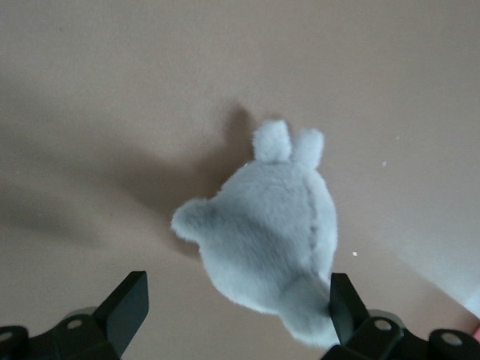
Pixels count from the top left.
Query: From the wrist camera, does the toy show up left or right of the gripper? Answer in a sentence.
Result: To bring the tool in line with the toy, nudge it right.
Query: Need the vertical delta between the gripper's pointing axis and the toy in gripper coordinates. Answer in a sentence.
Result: On the wrist cam picture, the toy is away from where the fingers aim, vertically, by 3.2 cm up.
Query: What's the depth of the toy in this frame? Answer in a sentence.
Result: Looking through the camera, the toy is about 15.7 cm away.
